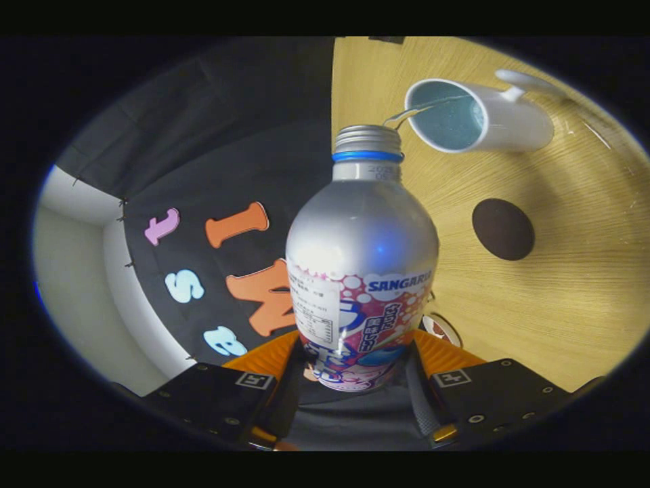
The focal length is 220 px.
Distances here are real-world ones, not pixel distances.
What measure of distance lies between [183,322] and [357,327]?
1.048 meters

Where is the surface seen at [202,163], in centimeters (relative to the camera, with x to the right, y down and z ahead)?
(-52.7, -39.6, 78.2)

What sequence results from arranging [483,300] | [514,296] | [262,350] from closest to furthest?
[262,350] < [514,296] < [483,300]

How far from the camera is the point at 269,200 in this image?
2.625 ft

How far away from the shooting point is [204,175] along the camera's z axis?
78.6cm

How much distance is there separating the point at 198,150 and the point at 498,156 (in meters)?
1.009

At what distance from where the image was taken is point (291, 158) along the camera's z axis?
79.6 centimetres

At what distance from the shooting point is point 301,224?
0.269ft

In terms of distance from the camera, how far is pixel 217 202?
2.606 feet

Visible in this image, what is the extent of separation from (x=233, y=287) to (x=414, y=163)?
0.785 meters

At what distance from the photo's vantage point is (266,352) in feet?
0.337

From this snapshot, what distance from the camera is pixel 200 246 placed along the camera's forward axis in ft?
2.615

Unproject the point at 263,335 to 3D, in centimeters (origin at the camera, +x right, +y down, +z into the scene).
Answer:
(-26.2, 42.5, 81.2)

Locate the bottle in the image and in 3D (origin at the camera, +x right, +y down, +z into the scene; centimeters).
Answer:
(359, 272), at (1.1, 1.0, 6.9)

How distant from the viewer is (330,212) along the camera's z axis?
0.075 m

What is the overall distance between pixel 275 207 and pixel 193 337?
30.22 inches

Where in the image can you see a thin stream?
[411, 112]

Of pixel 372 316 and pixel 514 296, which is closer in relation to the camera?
pixel 372 316

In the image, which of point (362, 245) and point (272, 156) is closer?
point (362, 245)

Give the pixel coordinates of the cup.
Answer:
(477, 115)
